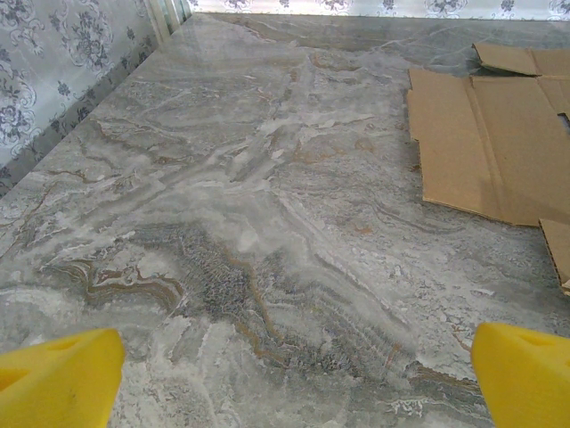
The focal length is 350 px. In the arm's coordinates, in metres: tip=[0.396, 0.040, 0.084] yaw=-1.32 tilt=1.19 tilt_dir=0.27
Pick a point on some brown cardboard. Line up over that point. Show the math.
Brown cardboard: at (492, 134)
Where the gripper would land: (302, 410)
Gap right in the picture ≈ 0.137 m
Gap up in the picture ≈ 0.169 m
Picture right, in the arm's axes = (cos(yaw), sin(yaw)) = (cos(-1.32), sin(-1.32)) = (0.248, -0.969)
Picture up, in the arm's axes = (-sin(yaw), cos(yaw)) = (0.969, 0.248)
Move = gap right · picture right + gap up · picture up = 0.137 · (0.248, -0.969) + 0.169 · (0.969, 0.248) = (0.198, -0.091) m
Goal = tip + move = (0.396, 0.040) + (0.198, -0.091) = (0.594, -0.051) m
Length of the move = √(0.198² + (-0.091)²) = 0.218 m
Lined up to begin with (within 0.02 m)? 0.218 ≥ 0.02, so no
